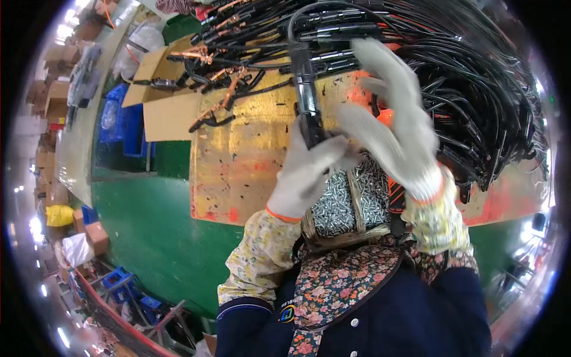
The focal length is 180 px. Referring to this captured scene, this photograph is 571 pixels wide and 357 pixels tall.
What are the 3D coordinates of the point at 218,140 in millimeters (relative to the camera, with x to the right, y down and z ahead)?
(-165, -91, 386)

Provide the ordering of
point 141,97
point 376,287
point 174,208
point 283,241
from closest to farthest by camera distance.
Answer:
point 376,287, point 283,241, point 141,97, point 174,208

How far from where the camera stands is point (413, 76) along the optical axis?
12.8 cm

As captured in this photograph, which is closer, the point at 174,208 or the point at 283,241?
the point at 283,241

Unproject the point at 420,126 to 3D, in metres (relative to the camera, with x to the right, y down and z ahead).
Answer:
(0.120, -0.050, 0.135)

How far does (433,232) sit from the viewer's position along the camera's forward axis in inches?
7.76

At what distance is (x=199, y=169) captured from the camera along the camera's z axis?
39.5cm

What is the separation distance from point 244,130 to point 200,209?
0.705 feet

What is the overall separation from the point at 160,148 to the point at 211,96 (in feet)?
3.879

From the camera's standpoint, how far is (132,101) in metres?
0.512

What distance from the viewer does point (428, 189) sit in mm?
158

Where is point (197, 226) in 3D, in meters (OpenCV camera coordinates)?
(-0.687, 0.338, 1.196)

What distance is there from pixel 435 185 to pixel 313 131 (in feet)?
0.554

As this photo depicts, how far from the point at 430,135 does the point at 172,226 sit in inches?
59.80

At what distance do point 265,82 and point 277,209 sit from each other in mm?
285

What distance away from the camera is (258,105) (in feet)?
1.214

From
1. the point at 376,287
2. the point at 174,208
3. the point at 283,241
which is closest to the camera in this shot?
the point at 376,287

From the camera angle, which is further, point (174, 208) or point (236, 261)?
point (174, 208)

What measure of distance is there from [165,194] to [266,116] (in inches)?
50.01

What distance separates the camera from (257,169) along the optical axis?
1.255ft

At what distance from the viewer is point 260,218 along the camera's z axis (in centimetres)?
27.2

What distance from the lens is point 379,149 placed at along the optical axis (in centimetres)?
14.8
